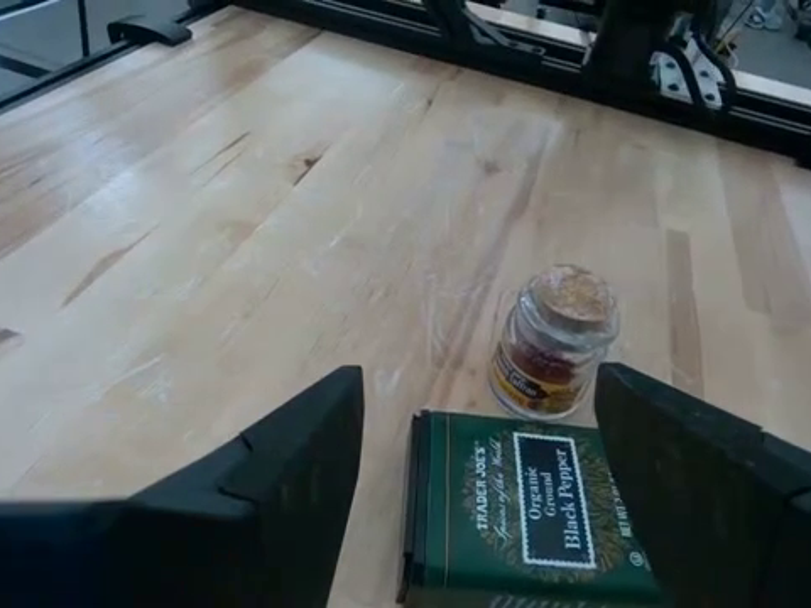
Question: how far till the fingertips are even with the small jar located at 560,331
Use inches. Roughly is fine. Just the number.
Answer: 3

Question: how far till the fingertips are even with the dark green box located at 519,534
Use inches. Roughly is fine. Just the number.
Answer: 1

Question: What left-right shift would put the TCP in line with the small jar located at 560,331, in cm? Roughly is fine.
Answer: right 4

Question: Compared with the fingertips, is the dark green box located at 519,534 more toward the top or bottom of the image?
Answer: bottom

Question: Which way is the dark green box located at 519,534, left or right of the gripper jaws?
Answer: right

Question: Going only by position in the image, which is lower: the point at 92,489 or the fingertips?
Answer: the point at 92,489

